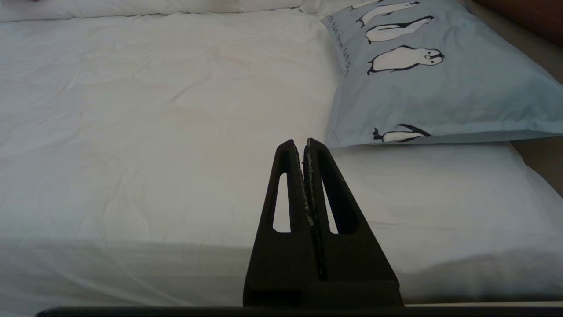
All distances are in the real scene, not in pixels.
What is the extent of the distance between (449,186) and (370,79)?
0.20m

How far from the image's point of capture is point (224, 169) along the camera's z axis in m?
0.47

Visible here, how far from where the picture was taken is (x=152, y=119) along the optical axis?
58.3cm

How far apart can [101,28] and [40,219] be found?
0.86 meters

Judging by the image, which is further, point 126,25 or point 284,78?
point 126,25

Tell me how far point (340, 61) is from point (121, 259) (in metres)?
0.56

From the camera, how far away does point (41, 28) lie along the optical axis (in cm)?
101.3

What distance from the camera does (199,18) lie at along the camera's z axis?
41.24 inches

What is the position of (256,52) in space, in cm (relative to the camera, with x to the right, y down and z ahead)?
(-7.3, -31.6, 81.7)

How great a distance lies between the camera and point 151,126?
56.4 centimetres

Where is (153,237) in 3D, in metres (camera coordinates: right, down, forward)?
(-0.184, 0.108, 0.407)

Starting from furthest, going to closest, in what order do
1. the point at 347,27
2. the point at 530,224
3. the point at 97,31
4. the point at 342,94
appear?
the point at 97,31
the point at 347,27
the point at 342,94
the point at 530,224

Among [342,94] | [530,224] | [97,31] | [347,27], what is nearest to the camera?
[530,224]

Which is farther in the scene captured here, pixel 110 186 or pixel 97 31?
pixel 97 31

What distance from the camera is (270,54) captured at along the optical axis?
79.9 cm

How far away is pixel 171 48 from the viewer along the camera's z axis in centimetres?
86.1

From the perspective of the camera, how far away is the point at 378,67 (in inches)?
18.31

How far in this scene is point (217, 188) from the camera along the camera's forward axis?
441mm

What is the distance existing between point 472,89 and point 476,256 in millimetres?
237

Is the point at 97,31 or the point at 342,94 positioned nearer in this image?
the point at 342,94

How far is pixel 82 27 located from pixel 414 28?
43.72 inches

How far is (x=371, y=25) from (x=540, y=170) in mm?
405

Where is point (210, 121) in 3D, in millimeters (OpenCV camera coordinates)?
(-142, -81, 570)
